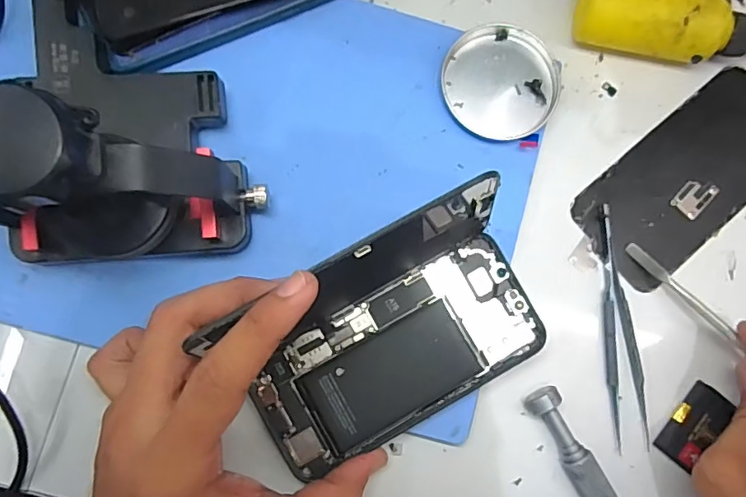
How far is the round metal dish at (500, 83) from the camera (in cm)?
29.7
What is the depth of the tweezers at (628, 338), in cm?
29.1
